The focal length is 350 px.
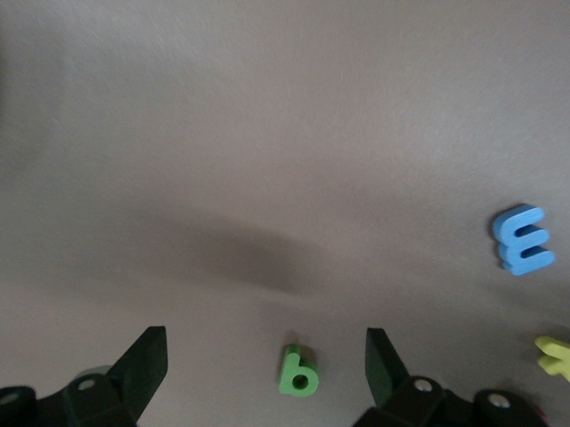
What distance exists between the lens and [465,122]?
0.180 m

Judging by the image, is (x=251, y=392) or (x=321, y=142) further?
(x=251, y=392)

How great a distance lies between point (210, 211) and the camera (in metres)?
0.196

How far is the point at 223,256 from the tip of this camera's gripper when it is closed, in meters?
0.062

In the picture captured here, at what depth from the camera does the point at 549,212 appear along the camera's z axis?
19.3 cm

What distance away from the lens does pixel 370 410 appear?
87 mm

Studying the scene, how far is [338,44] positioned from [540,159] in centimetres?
12.4

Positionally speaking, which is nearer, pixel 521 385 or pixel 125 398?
pixel 125 398

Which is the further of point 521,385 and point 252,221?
point 521,385

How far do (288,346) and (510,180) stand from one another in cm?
16.3

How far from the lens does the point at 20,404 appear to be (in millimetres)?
95

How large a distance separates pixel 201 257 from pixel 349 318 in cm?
9.8

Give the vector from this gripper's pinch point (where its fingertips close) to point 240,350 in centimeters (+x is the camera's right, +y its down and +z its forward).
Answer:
(-2.1, 2.4, 5.8)

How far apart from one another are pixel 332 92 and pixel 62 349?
0.764 ft

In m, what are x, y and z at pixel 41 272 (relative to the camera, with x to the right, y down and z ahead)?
(-0.151, 0.034, 0.209)

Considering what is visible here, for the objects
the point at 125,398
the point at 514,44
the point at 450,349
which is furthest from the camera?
the point at 450,349

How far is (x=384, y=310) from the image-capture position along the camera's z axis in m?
0.212

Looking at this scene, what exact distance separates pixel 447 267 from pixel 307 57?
142mm

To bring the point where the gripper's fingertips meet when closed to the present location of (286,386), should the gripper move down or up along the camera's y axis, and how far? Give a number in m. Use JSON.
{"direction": "down", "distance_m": 0.046}

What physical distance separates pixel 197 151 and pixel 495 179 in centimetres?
16.3

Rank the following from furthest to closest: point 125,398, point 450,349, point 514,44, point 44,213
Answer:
point 450,349, point 44,213, point 514,44, point 125,398

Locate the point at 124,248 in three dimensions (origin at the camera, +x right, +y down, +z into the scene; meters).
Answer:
(-0.097, 0.019, 0.203)

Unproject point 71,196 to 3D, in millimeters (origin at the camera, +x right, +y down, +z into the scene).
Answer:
(-123, -12, 195)

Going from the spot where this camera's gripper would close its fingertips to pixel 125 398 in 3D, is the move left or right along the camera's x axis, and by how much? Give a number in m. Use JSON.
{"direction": "left", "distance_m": 0.044}

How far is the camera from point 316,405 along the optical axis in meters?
0.234

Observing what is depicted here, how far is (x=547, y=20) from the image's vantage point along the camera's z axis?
0.166 metres

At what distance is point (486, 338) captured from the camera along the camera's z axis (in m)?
0.217
